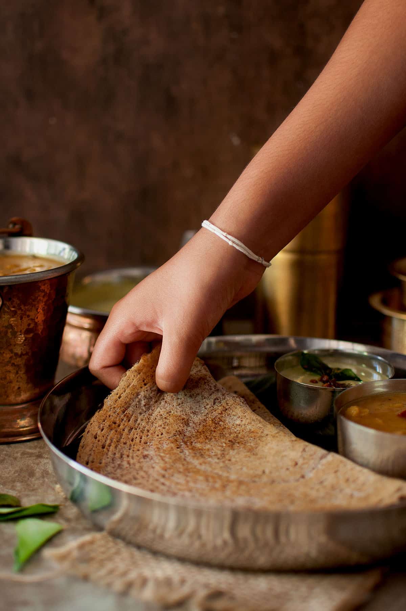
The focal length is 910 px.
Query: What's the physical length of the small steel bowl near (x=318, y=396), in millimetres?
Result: 79 millimetres
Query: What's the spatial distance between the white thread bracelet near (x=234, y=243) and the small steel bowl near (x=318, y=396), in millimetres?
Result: 121 millimetres
